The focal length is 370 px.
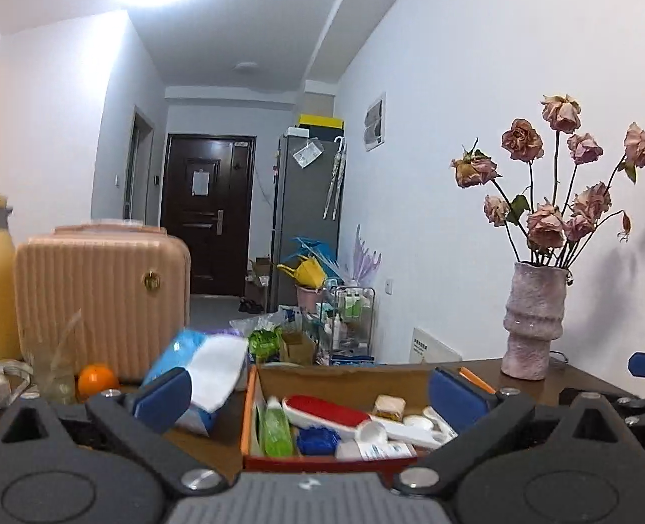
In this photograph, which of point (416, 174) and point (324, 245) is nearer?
point (416, 174)

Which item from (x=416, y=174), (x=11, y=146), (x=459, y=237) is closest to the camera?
(x=459, y=237)

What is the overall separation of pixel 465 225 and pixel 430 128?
574mm

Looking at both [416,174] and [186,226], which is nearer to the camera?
[416,174]

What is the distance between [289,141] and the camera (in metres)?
3.099

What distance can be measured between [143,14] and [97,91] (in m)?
0.801

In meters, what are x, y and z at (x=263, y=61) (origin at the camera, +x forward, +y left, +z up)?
(3.533, 0.610, 2.136)

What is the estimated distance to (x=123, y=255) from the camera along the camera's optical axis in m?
0.500

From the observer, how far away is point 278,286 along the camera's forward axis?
325.5 centimetres

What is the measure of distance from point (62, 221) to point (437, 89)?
2.608 meters

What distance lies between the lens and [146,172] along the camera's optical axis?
3.843 meters

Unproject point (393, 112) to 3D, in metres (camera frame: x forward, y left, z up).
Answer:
(2.104, -0.430, 0.903)

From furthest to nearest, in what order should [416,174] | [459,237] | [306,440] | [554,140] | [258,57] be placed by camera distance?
[258,57] > [416,174] > [459,237] > [554,140] > [306,440]

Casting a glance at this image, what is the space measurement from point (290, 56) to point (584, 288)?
3538 mm

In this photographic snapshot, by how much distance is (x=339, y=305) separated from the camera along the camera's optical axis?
219.8 cm

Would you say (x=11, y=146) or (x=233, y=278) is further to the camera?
(x=233, y=278)

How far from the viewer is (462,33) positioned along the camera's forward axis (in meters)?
1.290

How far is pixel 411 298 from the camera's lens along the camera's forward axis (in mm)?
1788

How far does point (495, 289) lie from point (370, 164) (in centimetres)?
156.0

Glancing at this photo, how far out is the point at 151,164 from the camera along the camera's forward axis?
4009 millimetres

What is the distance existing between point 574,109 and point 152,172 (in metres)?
4.414

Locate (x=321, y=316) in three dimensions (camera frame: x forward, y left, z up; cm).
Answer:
(250.9, 0.6, -37.0)

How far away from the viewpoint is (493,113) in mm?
1148
